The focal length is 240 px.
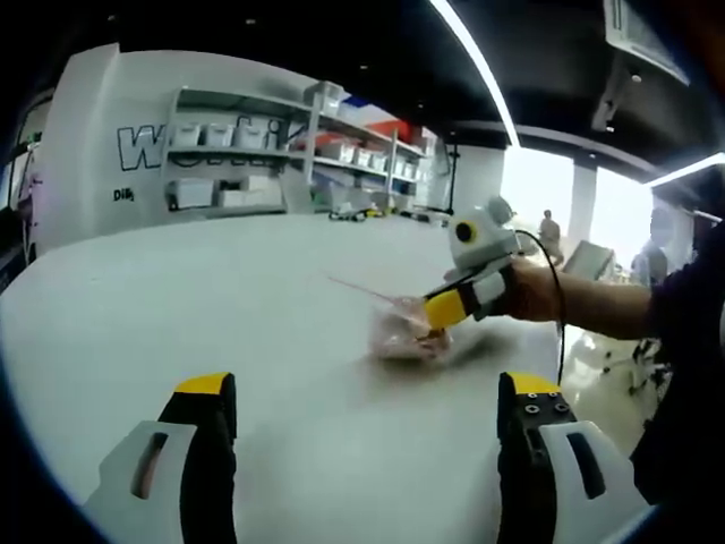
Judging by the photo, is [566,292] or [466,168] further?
[466,168]

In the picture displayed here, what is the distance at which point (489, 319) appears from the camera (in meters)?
0.311

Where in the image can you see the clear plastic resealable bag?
(402,334)

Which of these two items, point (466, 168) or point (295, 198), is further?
point (466, 168)

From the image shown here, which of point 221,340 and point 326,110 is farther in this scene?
point 326,110

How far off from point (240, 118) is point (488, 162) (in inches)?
191.63

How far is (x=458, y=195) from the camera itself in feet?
16.467

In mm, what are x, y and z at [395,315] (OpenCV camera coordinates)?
(23, 34, 190)

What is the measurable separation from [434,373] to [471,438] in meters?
0.076

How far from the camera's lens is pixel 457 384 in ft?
0.599

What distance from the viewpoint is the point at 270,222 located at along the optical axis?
0.943m

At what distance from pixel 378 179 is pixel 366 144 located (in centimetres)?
61.3

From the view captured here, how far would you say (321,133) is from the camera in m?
2.804

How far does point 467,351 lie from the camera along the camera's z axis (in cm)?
23.2

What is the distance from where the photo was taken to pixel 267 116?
2.172 meters

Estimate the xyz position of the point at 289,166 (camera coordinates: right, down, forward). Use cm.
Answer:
(-95.2, -130.4, 260.7)

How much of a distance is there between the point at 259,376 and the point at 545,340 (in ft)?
1.116

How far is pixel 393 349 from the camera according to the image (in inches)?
7.57
